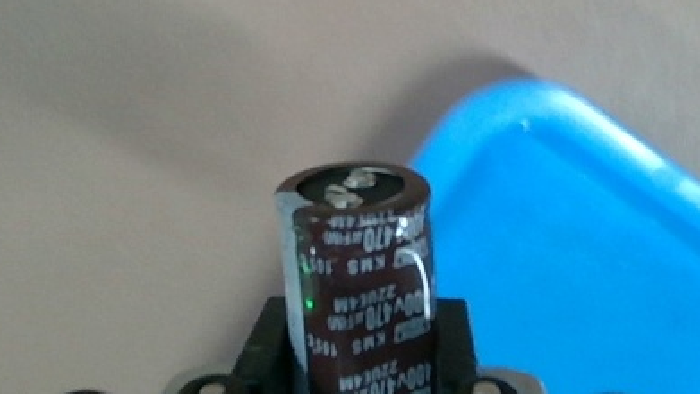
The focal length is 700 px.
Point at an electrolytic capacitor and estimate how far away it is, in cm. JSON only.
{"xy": [360, 326], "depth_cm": 12.6}
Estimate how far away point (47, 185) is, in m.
0.265
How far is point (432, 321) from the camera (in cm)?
13.6
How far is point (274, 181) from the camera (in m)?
0.271
